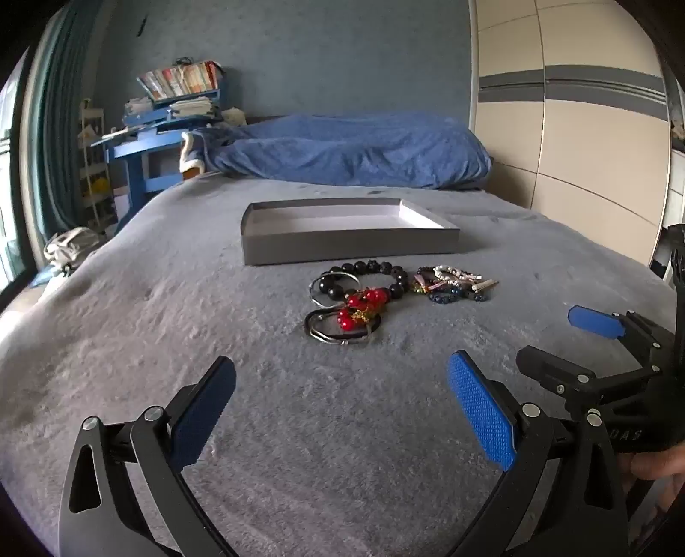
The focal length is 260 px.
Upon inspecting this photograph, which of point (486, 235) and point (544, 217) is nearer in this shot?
point (486, 235)

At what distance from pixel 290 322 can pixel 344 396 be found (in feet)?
0.272

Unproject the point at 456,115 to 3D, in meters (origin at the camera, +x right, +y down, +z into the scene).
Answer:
(0.927, -1.365, 1.687)

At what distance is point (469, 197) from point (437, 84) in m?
1.429

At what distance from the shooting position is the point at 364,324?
20.4 centimetres

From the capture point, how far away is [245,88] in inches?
54.05

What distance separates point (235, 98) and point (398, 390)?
1993 mm

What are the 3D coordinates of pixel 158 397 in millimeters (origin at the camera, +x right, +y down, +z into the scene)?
(-113, 71, 122)

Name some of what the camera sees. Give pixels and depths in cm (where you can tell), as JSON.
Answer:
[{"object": "black bead bracelet", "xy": [377, 274]}, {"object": "rumpled blue quilt", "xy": [351, 150], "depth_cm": 100.5}, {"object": "shallow grey tray", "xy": [343, 247], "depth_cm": 30.4}, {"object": "grey bedspread", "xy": [129, 343], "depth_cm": 15.7}, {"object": "wardrobe", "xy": [578, 129]}, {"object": "blue desk", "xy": [141, 150], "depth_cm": 106.3}]

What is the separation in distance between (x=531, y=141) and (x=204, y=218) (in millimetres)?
1807

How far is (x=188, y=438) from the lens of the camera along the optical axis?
62mm

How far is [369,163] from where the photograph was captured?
1.012 m

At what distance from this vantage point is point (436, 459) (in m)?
0.102

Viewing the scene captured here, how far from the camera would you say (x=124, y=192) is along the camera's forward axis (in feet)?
4.323

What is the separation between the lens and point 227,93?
1346mm

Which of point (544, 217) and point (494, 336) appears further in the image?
point (544, 217)

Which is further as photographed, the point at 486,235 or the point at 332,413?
the point at 486,235

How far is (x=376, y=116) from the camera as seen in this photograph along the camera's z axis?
1224mm
